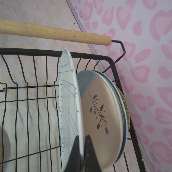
z offset the point at (17,137) from the yellow-green weave plate seen at (126,109): 7.5 cm.
z offset the point at (146,47) from the blue-cream plate seen at (101,111): 9.8 cm.
z offset the point at (135,111) from the point at (85,78): 15.2 cm.
z offset the point at (162,136) from the point at (98,128): 12.8 cm.
the point at (105,163) z-depth: 18.3 cm.
Euclidean distance the blue-cream plate seen at (101,111) to the yellow-green weave plate seen at (126,109): 4.8 cm.
